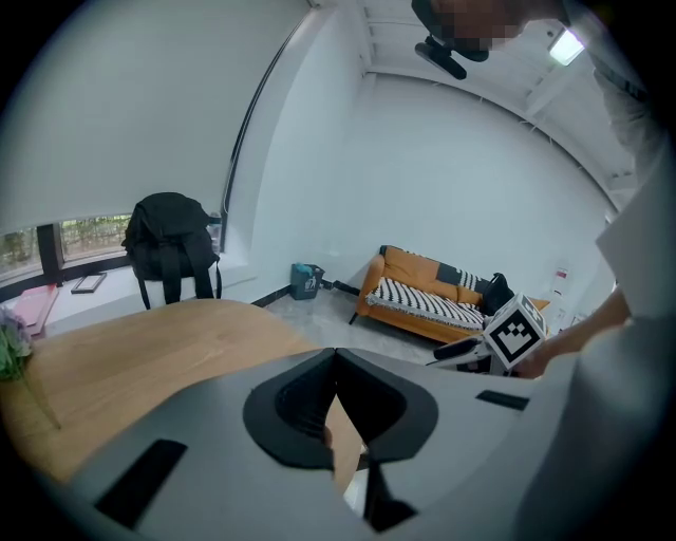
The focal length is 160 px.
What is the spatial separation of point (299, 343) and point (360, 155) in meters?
1.803

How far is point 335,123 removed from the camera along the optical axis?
110.2cm

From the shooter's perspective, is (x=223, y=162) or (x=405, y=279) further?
(x=405, y=279)

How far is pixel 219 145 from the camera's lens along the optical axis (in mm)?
606

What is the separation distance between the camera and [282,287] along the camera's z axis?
1311mm

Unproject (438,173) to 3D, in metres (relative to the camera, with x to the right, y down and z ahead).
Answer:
(1.048, -0.961, 1.271)

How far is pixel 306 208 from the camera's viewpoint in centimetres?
123.1

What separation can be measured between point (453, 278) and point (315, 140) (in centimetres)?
167.3

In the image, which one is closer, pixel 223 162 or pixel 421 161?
pixel 223 162

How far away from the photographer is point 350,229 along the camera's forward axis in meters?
1.654

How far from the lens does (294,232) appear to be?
118.7 cm

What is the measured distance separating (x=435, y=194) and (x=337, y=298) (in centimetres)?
143.2

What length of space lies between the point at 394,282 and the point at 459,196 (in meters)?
1.126

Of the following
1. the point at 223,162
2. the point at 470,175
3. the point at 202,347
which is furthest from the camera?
the point at 470,175

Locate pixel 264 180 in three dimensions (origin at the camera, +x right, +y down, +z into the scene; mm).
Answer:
(-357, -476, 738)

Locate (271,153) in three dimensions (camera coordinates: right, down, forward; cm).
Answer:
(-31.9, -61.7, 70.3)

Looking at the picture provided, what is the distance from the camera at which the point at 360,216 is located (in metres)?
1.591

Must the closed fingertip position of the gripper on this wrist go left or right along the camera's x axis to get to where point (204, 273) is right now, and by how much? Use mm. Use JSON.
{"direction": "left", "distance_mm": 556}

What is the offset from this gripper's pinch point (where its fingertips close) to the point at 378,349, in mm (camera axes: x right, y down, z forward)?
(303, 480, 892)

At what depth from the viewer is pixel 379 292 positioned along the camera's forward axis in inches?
41.10

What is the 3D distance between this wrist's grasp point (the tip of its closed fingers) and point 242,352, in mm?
253

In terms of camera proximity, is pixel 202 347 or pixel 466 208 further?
pixel 466 208

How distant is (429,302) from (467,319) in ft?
1.062

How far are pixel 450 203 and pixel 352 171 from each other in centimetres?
104.5

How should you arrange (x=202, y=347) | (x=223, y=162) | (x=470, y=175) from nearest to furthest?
1. (x=202, y=347)
2. (x=223, y=162)
3. (x=470, y=175)

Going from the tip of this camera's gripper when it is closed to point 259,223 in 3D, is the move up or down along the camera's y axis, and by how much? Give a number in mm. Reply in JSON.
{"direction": "up", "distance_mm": 317}

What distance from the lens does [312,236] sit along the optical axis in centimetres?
149.3
